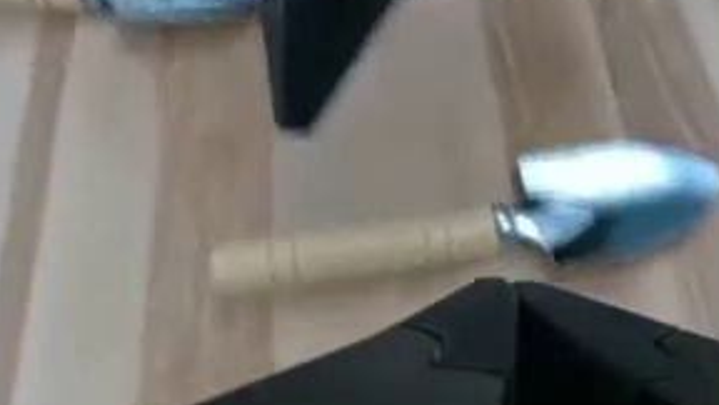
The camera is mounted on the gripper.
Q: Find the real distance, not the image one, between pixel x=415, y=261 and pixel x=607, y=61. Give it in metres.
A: 0.108
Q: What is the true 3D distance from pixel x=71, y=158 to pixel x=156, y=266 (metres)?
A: 0.065
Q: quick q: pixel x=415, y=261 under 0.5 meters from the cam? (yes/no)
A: yes
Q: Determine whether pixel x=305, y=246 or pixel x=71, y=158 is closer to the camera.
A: pixel x=305, y=246
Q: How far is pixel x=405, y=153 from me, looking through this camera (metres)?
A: 0.300
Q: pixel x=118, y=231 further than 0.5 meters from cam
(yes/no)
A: no
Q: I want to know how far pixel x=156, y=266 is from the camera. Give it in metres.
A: 0.300
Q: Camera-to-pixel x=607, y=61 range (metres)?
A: 0.302
